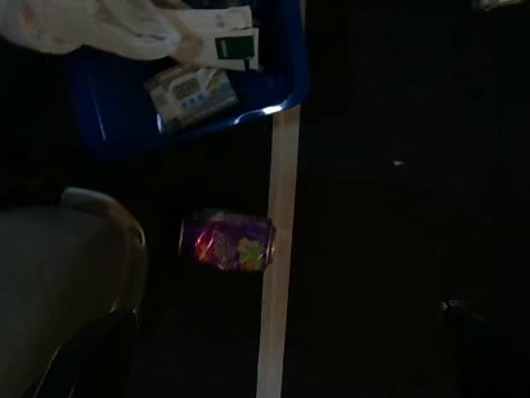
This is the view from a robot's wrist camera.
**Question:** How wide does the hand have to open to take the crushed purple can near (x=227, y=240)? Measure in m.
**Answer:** about 0.065 metres

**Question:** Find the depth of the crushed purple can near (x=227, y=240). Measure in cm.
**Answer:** about 56.7 centimetres

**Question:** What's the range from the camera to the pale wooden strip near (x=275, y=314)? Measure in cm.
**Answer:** about 62.7 centimetres

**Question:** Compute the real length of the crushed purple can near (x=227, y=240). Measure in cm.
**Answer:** about 10.3 centimetres

